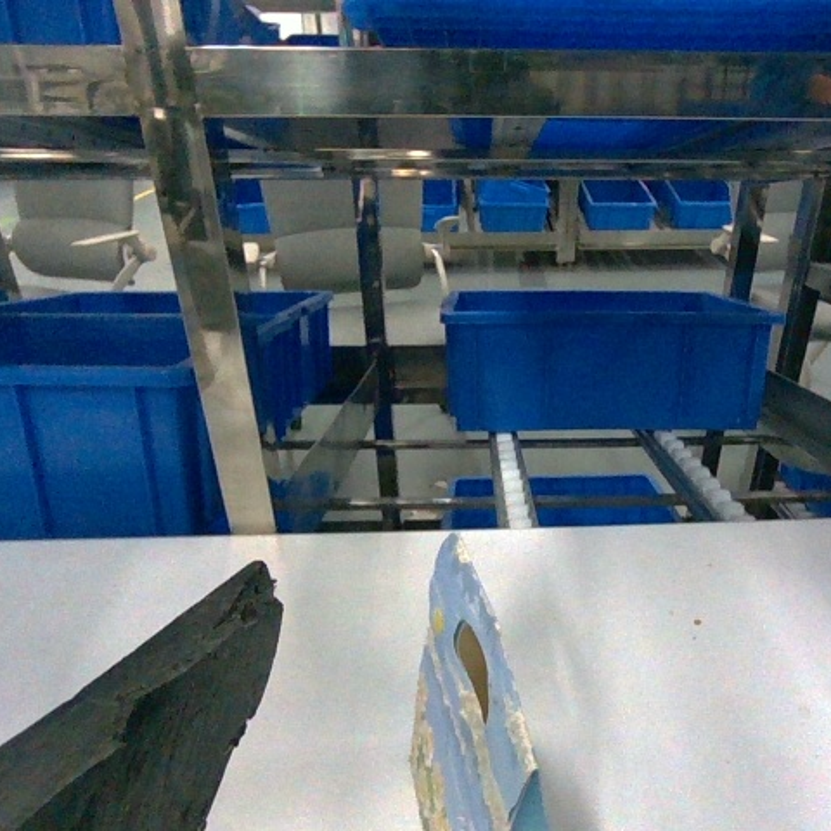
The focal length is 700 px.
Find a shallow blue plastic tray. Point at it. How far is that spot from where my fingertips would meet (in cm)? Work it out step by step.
Where the fingertips would meet: at (564, 586), depth ≈ 10.1 cm
Shallow blue plastic tray: at (535, 359), depth ≈ 94.3 cm
Forward = object depth - fingertip depth = 94.3 - 10.1 = 84.2 cm
Right of the fingertips ≈ 3.6 cm
Down from the fingertips ≈ -11.9 cm
Distance = √(forward² + right² + down²) = √(84.2² + 3.6² + (-11.9)²) = 85.1 cm
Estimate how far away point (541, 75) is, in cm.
40.4
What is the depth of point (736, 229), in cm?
113.9
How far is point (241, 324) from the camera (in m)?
0.488
